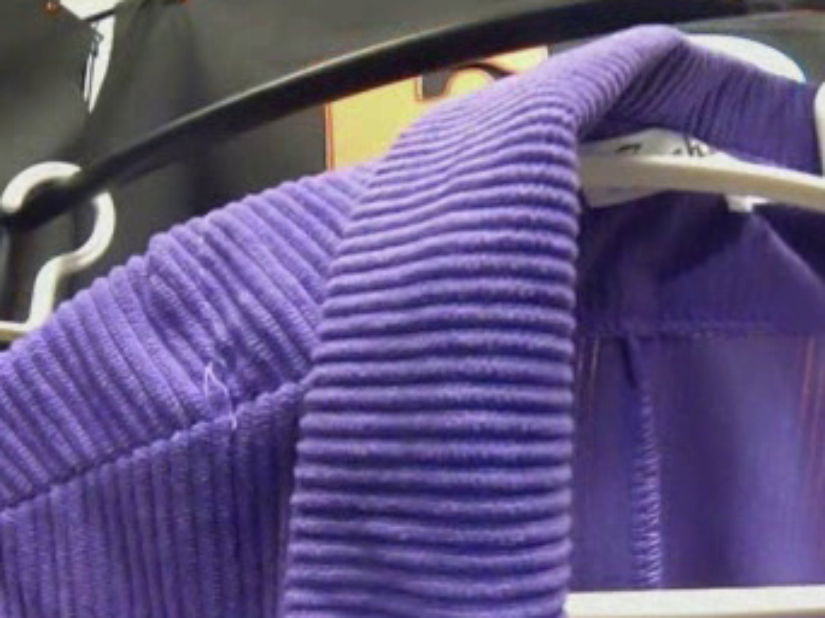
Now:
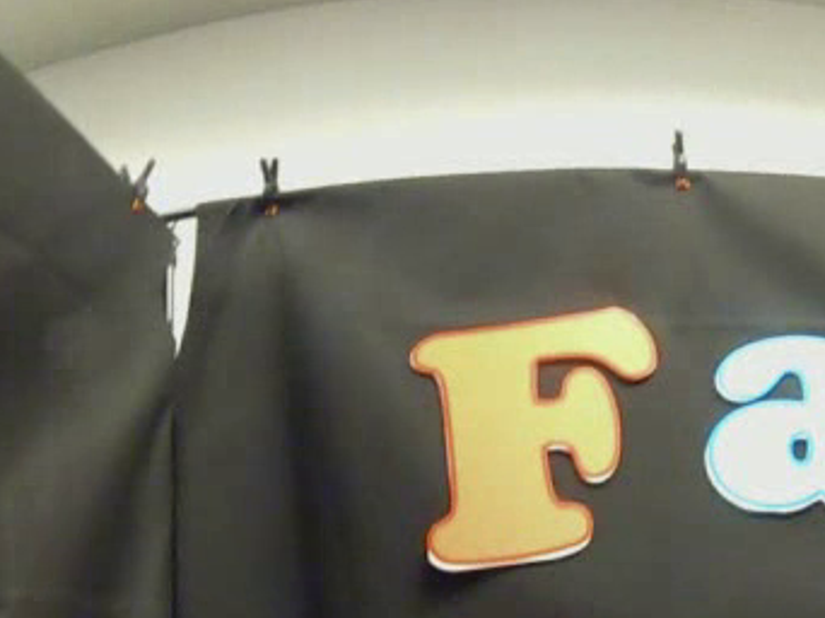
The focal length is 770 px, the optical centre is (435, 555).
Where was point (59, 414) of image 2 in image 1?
out of view
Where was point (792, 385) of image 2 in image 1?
hidden
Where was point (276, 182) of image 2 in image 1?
out of view
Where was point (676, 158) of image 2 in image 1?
out of view
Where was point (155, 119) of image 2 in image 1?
out of view
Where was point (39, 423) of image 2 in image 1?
out of view
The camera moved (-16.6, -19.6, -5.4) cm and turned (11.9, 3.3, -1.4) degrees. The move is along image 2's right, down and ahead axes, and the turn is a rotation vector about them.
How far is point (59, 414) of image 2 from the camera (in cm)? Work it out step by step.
Match in image 1: out of view, so can't triangulate
Depth by eye ≈ 72.4 cm
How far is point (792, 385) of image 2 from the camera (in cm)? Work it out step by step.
Match in image 1: hidden, so can't triangulate
Depth by eye ≈ 80.5 cm
